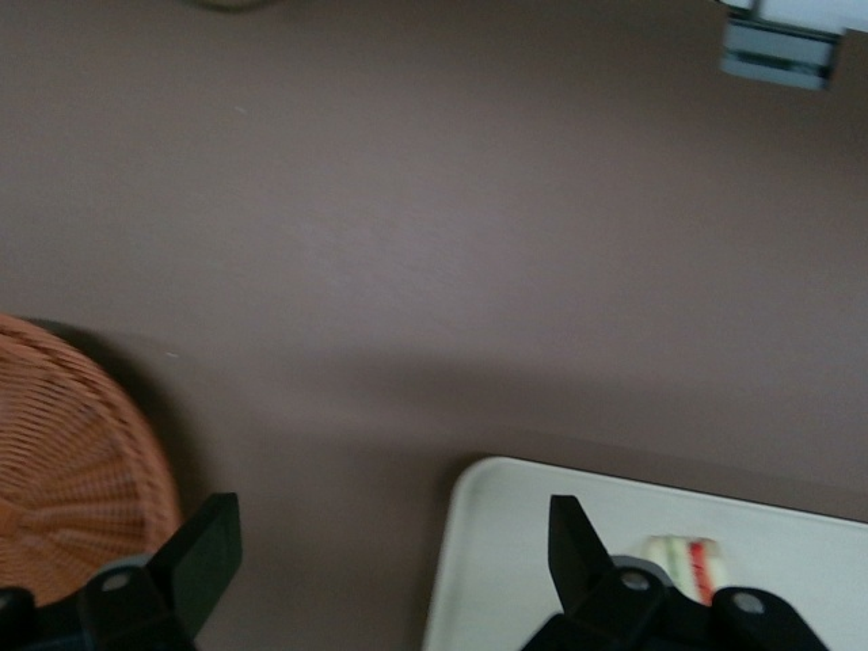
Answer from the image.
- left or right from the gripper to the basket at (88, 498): left
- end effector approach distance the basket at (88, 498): 19.2 cm
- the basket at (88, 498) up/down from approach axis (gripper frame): 9.7 cm down
